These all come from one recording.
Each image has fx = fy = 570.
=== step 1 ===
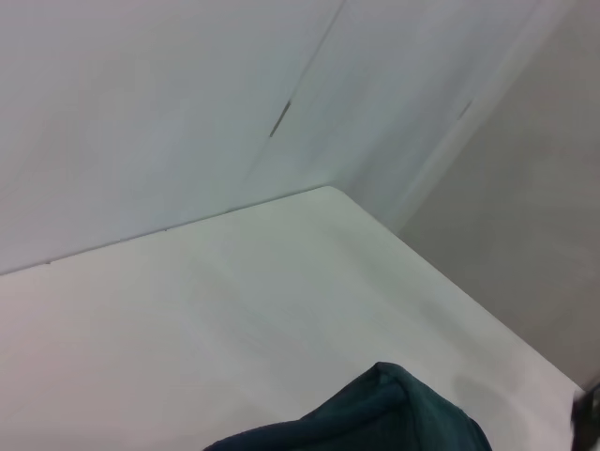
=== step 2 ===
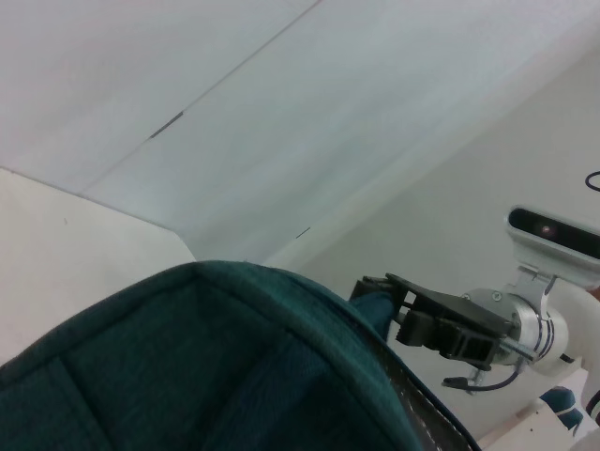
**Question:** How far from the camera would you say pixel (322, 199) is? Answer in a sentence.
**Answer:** Pixel (322, 199) lies at roughly 122.4 centimetres from the camera.

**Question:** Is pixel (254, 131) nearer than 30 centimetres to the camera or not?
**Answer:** No

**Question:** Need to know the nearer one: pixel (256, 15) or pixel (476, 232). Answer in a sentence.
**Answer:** The nearer to the camera, of pixel (256, 15) and pixel (476, 232), is pixel (256, 15).

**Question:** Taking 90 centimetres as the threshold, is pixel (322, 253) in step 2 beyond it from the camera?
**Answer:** Yes

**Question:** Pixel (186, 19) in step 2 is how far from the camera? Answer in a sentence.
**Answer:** The estimated depth of pixel (186, 19) in step 2 from the camera is 49.6 centimetres.

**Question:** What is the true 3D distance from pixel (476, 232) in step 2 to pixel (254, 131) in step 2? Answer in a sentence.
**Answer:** The straight-line distance between pixel (476, 232) in step 2 and pixel (254, 131) in step 2 is 105.9 centimetres.

